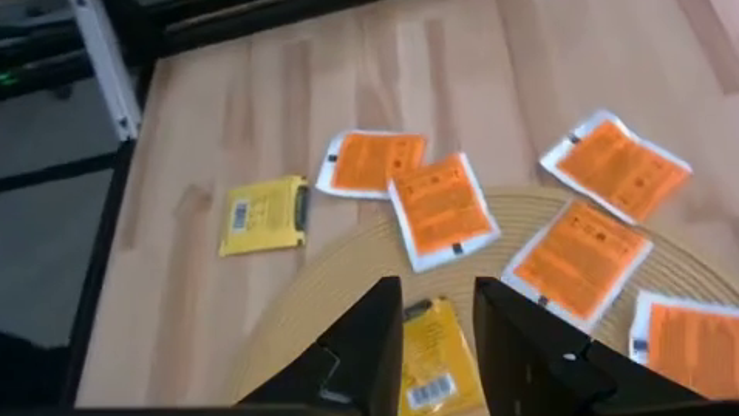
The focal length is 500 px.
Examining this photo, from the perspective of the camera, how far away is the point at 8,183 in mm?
1944

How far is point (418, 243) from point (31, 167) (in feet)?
6.725

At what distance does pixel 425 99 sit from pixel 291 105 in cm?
13.1

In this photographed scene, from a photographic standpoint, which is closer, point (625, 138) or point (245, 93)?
point (625, 138)

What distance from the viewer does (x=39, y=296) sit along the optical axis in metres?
1.618

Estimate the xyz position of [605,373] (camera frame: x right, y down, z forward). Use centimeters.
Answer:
(3.1, 2.2, 6.3)

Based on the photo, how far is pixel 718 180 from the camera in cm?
32.5

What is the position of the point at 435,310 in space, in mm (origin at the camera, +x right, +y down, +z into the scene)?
(45, 70, 339)

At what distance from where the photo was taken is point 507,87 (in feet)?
1.360

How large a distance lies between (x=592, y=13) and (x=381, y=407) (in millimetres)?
451

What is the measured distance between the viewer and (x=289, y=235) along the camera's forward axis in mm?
406

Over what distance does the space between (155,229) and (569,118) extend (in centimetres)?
36.4

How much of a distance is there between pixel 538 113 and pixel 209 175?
11.58 inches

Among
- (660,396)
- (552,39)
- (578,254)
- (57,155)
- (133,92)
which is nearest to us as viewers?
(660,396)

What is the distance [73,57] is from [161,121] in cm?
18.7

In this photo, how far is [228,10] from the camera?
569mm

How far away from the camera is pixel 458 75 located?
437 mm

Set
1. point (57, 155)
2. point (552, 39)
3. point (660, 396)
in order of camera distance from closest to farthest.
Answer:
point (660, 396) < point (552, 39) < point (57, 155)

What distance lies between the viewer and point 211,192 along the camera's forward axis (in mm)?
457

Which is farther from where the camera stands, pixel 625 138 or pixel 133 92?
pixel 133 92

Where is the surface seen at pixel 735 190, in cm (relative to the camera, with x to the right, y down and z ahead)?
(24.4, -1.2, 31.8)

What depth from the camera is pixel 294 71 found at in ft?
1.646

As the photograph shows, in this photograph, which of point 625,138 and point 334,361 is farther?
point 625,138
